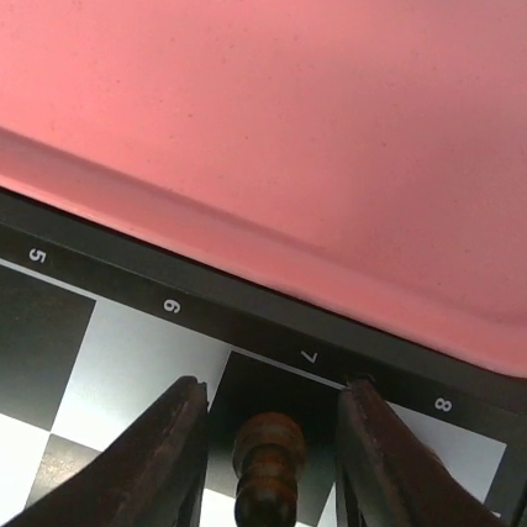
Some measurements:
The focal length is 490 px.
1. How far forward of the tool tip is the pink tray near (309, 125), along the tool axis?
About 4.6 cm.
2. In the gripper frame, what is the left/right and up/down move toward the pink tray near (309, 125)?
Right 0.7 cm; up 4.5 cm.
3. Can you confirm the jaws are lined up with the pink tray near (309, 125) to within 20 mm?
No
